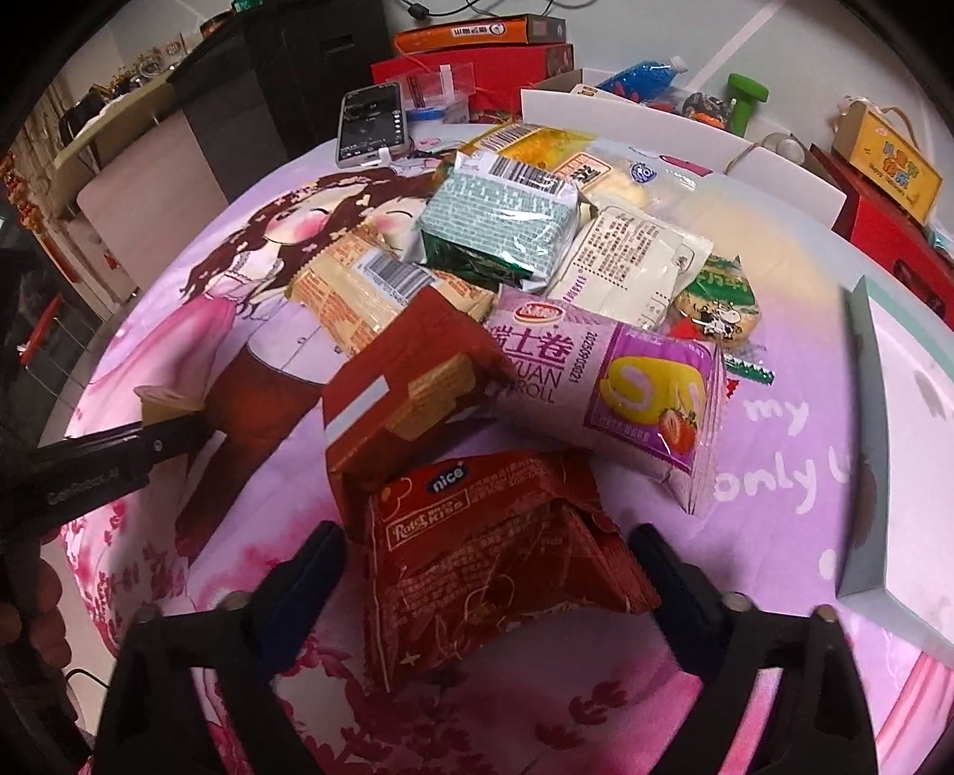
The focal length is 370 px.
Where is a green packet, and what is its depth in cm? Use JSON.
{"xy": [494, 226], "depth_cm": 13.5}
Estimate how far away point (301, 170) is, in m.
0.298
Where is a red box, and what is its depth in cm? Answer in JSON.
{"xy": [405, 393], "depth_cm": 10.4}
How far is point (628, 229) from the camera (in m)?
0.138
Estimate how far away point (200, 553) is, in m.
0.127
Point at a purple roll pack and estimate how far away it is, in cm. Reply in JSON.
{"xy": [607, 388], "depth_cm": 10.8}
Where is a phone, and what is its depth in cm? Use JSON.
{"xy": [373, 121], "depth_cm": 29.1}
